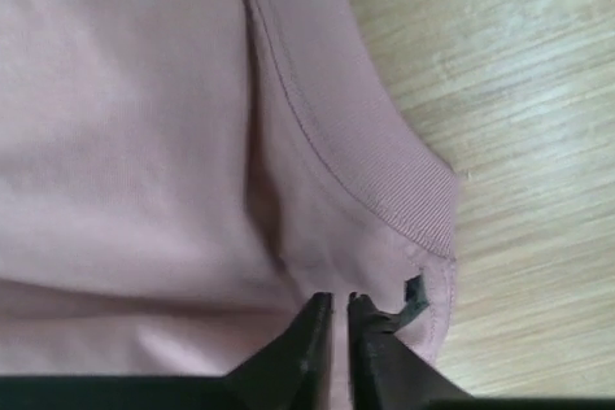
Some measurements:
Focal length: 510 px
Does the pink cloth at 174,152 lie left or right of the jaws?
I'm going with left.
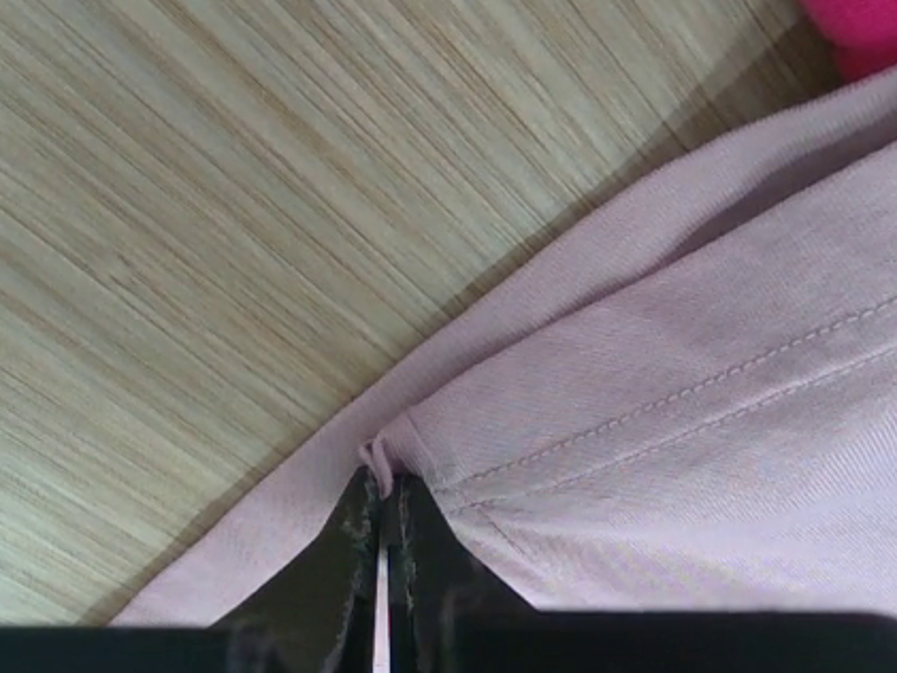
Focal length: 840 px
Does the pink cloth at 785,382 lie left or right of the jaws?
I'm going with right.
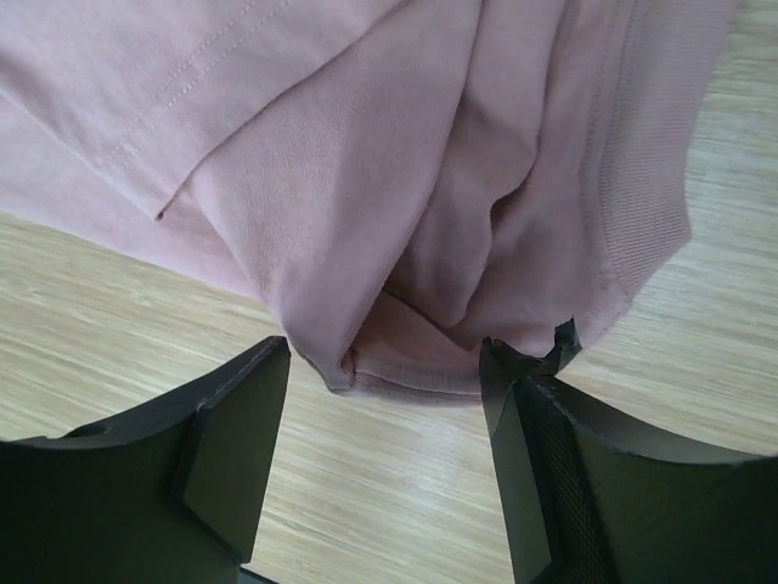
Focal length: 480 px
Does the pink cloth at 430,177 lie left or right of the jaws?
I'm going with right.
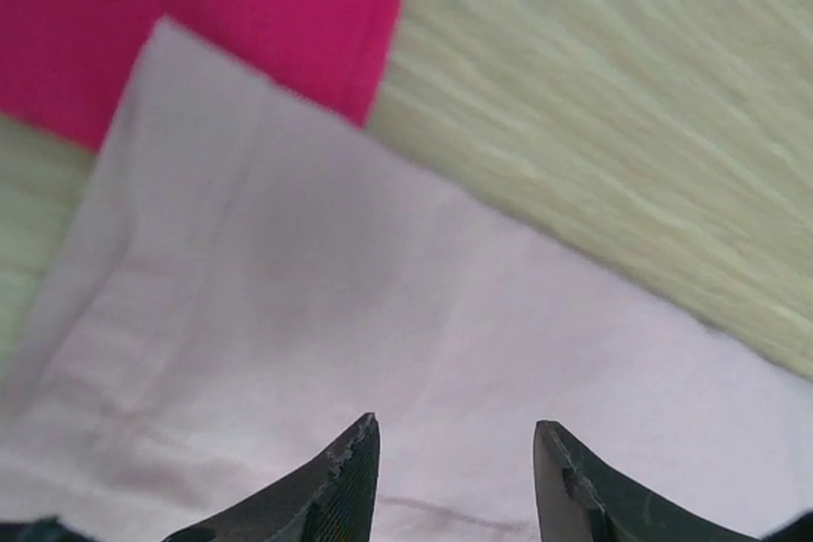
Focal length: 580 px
Does the pink cloth at 67,50 lie left or right of the jaws?
I'm going with left.
